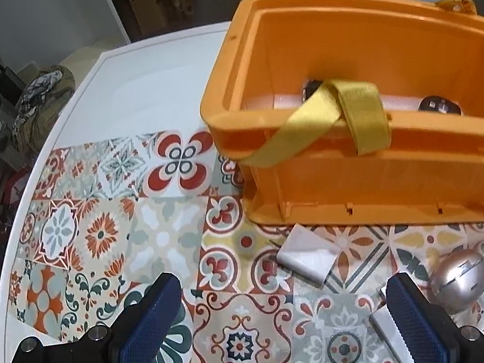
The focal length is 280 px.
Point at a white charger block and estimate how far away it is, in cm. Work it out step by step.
Position in the image: (305, 253)
Endpoints: (284, 241), (331, 266)
Apparent span = √((331 - 284)² + (266 - 241)²) = 53 px
True span ≈ 4.6 cm
Depth = focal length · true span / apparent span = 280 · 4.6 / 53 = 24.3 cm
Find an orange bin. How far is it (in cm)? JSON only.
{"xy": [421, 183], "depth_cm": 20.6}
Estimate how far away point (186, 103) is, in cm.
36.5
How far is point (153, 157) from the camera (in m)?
0.325
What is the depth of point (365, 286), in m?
0.237
